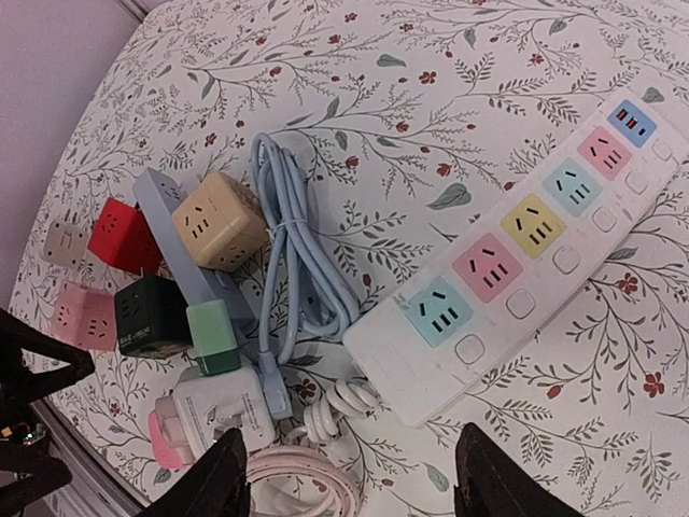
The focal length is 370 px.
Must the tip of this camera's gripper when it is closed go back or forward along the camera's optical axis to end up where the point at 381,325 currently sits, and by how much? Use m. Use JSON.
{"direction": "forward", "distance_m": 0.135}

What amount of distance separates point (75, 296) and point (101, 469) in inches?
7.96

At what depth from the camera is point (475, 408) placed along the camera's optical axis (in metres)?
0.22

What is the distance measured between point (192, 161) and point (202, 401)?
268mm

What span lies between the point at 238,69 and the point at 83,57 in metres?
0.44

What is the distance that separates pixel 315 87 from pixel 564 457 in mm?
384

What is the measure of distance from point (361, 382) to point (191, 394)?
0.378ft

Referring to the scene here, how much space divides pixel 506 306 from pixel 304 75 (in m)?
0.30

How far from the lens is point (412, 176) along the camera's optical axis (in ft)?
0.93

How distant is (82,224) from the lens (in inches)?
16.54

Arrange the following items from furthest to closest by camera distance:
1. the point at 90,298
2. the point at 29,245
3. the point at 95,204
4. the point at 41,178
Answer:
the point at 41,178, the point at 29,245, the point at 95,204, the point at 90,298

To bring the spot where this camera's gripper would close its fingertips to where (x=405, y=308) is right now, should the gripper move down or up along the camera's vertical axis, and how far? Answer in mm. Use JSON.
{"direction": "up", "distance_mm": 20}

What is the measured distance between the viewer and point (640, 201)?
19.2cm

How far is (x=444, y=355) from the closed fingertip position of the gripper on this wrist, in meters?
0.13

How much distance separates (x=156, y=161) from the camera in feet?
1.29

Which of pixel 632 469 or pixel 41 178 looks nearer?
pixel 632 469

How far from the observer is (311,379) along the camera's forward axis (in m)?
0.27

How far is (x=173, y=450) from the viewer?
10.45 inches

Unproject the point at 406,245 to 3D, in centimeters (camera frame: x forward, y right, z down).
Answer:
(27.0, 4.5, -0.9)

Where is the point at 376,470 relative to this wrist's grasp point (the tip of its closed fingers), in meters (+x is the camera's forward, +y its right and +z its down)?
(0.137, 0.020, 0.099)

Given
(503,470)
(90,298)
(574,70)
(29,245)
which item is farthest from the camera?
(29,245)

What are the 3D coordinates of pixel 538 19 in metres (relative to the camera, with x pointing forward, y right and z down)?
(0.287, 0.198, -0.243)

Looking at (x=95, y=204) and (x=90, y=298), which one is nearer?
(x=90, y=298)

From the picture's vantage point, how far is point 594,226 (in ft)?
0.66

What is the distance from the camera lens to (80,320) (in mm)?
293

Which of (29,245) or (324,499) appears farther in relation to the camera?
(29,245)

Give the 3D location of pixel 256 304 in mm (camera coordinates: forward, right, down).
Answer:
(296, -74, 39)
